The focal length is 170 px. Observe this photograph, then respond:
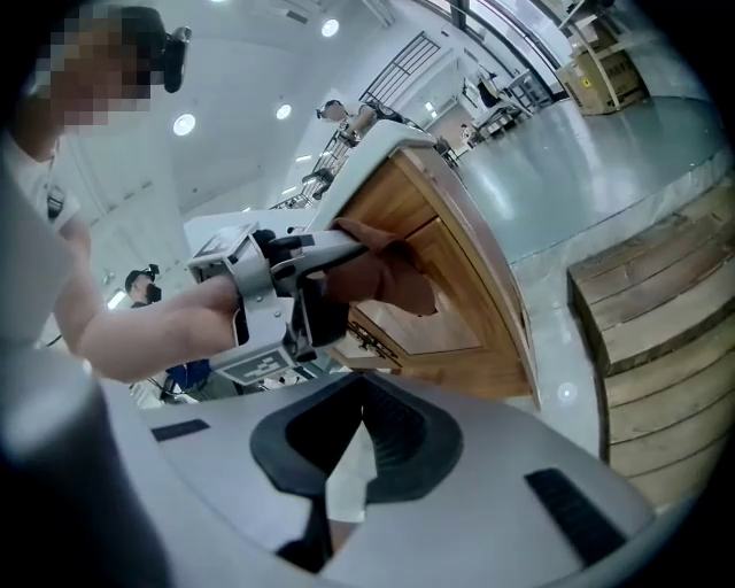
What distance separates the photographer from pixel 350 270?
0.171 meters

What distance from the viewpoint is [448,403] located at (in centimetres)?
6.4

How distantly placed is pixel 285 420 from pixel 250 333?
7.9 centimetres

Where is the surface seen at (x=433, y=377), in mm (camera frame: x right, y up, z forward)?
(266, -338, 611)

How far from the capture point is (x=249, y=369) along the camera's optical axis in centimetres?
11.1

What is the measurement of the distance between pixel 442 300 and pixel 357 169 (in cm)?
19.4

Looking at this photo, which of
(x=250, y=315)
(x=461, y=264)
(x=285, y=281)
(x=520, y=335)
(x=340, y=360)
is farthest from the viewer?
(x=340, y=360)

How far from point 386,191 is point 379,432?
0.198 meters

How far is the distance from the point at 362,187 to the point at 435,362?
0.359m

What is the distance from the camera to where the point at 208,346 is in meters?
0.108

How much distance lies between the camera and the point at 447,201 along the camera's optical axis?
14.6 centimetres

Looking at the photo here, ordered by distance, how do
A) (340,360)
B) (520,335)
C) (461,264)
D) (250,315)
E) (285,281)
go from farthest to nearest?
(340,360)
(520,335)
(461,264)
(285,281)
(250,315)

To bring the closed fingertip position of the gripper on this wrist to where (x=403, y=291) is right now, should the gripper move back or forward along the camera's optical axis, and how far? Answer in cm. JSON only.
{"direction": "forward", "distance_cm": 8.4}

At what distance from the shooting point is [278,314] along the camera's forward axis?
0.392 ft

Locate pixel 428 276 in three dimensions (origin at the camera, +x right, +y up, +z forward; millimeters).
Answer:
(80, 19, 211)

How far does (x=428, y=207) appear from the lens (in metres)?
0.153

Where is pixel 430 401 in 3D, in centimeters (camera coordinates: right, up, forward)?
(2.9, -5.0, 6.8)

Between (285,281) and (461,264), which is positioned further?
(461,264)

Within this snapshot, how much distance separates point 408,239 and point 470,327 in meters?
0.172

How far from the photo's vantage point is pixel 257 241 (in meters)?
0.143

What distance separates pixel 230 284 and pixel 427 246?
0.195 m

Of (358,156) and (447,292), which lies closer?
(358,156)

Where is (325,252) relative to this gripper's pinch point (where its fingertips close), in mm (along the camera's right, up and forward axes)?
(-30, 89, 49)

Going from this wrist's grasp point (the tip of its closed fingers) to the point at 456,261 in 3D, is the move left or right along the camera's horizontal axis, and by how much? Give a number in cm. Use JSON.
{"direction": "right", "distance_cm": 10.6}

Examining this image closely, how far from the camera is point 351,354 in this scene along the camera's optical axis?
1.745ft

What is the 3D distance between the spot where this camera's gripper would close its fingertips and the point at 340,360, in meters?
0.531
